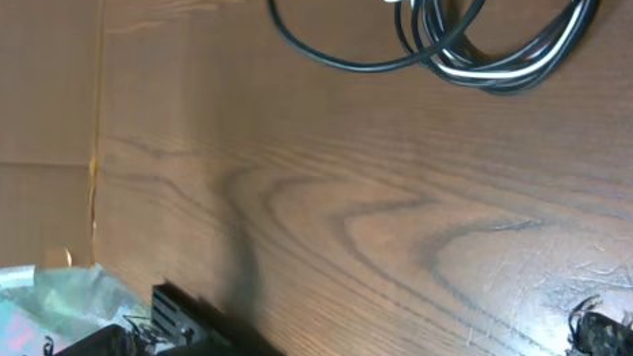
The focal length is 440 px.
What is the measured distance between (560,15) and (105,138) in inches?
32.84

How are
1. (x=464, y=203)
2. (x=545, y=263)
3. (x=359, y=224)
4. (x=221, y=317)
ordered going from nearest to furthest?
(x=545, y=263), (x=464, y=203), (x=359, y=224), (x=221, y=317)

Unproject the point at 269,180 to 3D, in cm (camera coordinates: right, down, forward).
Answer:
(-5.0, 0.3, 47.3)

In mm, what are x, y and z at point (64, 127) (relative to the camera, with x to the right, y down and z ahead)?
(-486, -96, 879)

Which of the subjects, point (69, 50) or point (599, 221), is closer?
point (599, 221)

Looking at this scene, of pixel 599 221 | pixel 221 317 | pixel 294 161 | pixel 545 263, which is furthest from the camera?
pixel 221 317

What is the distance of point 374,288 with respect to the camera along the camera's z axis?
0.360m

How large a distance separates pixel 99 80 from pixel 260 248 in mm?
622

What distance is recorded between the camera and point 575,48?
249mm

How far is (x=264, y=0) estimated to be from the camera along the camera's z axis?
48.3 centimetres

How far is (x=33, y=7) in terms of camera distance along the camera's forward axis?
2.709 feet

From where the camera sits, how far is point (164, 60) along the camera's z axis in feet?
2.214

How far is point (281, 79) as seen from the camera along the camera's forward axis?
45.9 centimetres

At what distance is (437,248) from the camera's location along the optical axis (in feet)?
1.035

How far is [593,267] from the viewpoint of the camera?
238 millimetres

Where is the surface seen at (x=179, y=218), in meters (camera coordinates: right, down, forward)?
(-0.193, 0.058, 0.633)

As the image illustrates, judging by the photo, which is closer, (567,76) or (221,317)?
(567,76)

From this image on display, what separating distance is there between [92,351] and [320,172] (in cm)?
33.9

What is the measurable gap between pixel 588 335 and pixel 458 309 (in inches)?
9.11

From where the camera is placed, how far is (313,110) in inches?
16.53

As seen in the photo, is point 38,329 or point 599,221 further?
point 38,329

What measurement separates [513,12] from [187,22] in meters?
0.466

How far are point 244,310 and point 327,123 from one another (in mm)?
243
